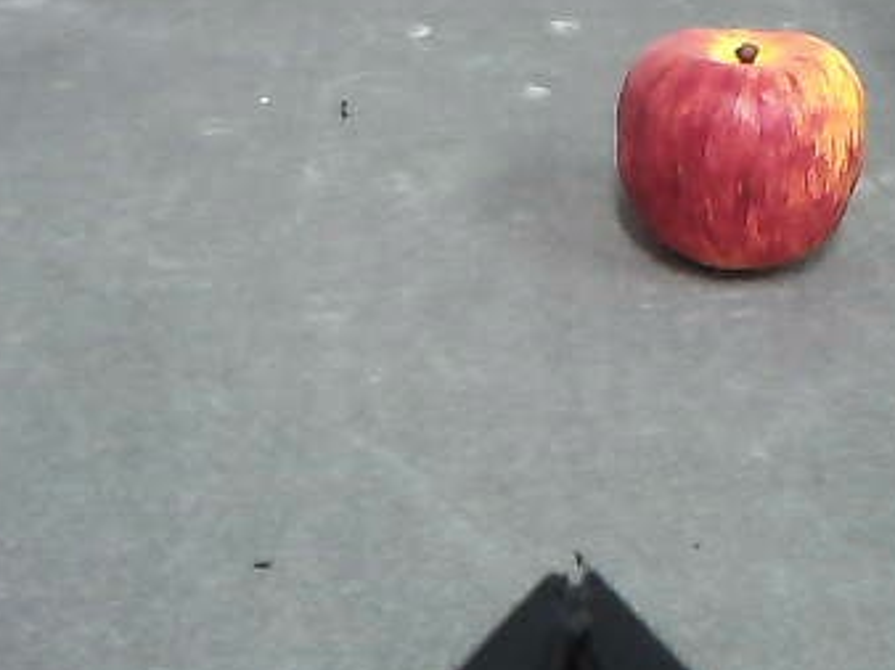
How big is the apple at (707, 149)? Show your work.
Physical span ≈ 7.3 cm
Edge pixels: (618, 149), (864, 149)
Span in the image = 864 − 618 = 246 px
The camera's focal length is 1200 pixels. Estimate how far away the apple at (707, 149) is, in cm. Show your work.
Depth = focal length × physical span / span in the image = 1200 × 7.3 / 246 = 35.6 cm
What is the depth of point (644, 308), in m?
0.363
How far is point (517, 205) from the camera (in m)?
0.412
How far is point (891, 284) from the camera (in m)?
0.373
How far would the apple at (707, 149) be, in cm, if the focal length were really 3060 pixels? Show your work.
Depth = focal length × physical span / span in the image = 3060 × 7.3 / 246 = 90.8 cm
